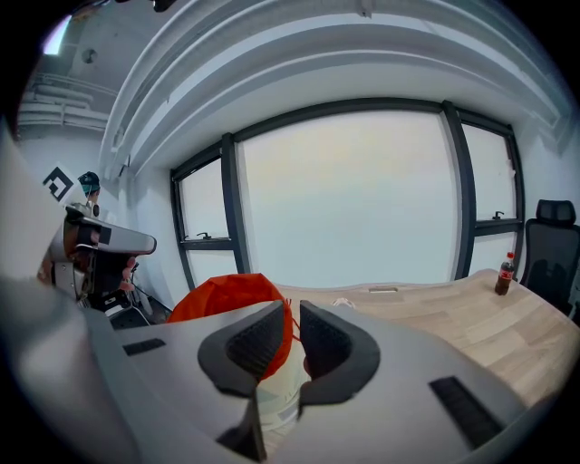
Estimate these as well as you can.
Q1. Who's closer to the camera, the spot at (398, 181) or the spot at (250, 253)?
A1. the spot at (398, 181)

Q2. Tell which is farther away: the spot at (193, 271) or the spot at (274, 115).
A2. the spot at (193, 271)

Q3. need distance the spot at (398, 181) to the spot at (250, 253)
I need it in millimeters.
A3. approximately 1183 millimeters

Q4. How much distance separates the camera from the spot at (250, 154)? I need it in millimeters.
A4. approximately 965 millimeters

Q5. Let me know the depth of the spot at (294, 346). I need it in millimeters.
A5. approximately 299 millimeters

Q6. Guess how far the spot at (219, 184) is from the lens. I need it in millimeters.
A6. approximately 1061 millimeters

